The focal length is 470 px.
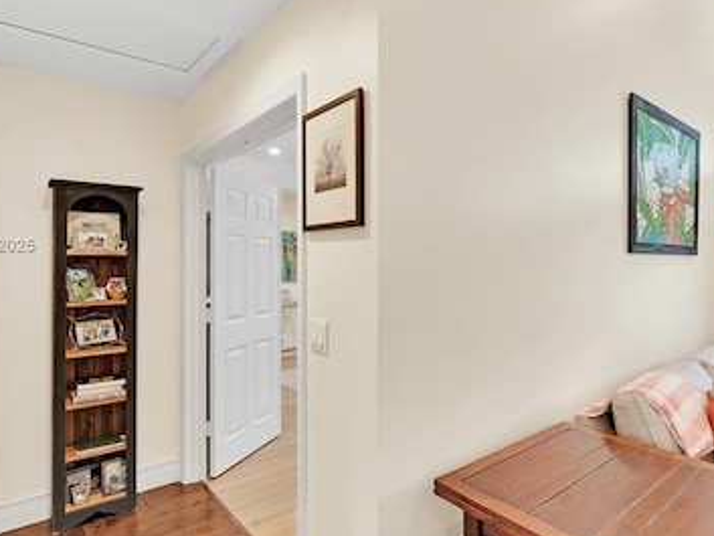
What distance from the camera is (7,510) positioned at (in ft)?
8.85

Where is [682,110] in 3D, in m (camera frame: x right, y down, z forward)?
(2.10, -1.01, 2.67)

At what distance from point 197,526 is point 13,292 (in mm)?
1521

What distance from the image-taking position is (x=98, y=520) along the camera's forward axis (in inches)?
108

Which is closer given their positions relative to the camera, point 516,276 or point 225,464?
point 516,276

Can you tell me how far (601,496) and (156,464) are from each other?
8.67 feet

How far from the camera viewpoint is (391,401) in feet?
4.60

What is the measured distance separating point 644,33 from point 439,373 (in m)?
2.22

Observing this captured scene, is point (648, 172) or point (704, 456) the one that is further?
point (648, 172)

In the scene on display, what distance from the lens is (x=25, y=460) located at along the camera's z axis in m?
2.74

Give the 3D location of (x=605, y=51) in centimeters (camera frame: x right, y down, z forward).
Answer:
(121, -104, 205)

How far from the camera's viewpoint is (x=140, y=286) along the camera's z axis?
118 inches

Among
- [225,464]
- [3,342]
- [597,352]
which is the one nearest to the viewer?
[597,352]

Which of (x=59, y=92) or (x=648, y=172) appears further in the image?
(x=59, y=92)

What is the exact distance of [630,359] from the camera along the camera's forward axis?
2282 mm

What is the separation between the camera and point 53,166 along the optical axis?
277 cm

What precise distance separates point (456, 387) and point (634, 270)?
141 centimetres

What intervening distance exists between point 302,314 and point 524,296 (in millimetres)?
836

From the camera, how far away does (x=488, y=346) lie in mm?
1617

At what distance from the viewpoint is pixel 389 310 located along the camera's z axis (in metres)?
1.39

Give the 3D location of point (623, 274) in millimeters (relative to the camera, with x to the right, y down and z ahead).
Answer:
(1382, 29, 2217)

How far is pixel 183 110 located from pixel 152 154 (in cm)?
33

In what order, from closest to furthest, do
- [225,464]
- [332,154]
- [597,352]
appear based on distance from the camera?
[332,154]
[597,352]
[225,464]
